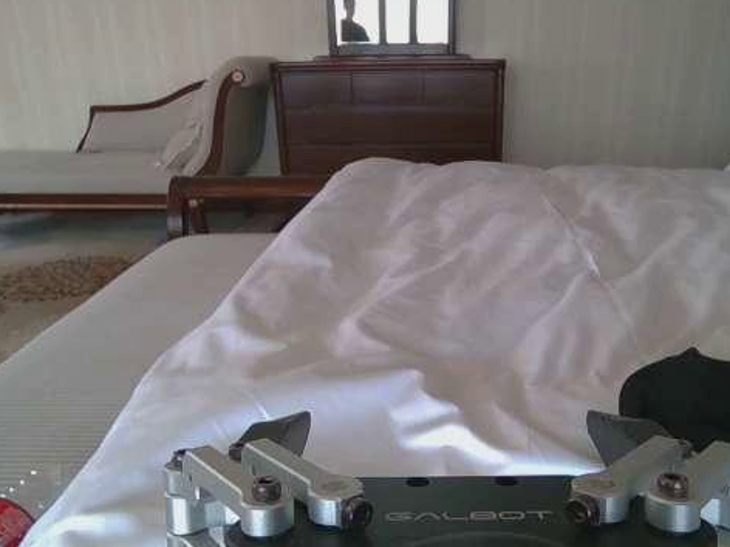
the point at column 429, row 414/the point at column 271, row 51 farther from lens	point at column 271, row 51
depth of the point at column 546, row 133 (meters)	3.48
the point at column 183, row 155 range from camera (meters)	3.07
